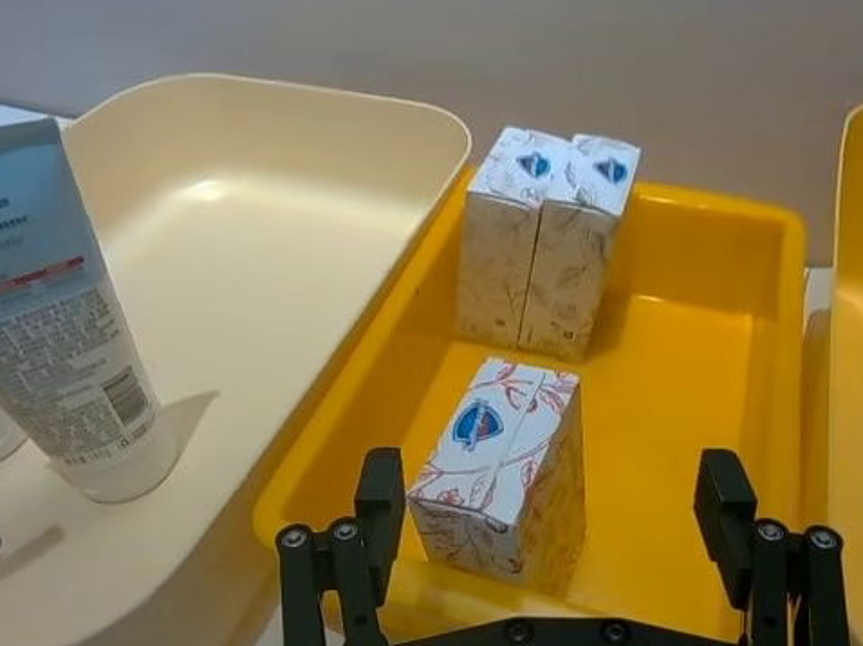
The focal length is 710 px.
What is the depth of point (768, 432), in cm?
27.0
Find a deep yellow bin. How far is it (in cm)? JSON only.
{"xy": [688, 370], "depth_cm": 37.4}
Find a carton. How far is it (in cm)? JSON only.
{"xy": [499, 491], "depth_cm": 20.8}
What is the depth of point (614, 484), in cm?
32.9
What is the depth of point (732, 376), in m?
0.371
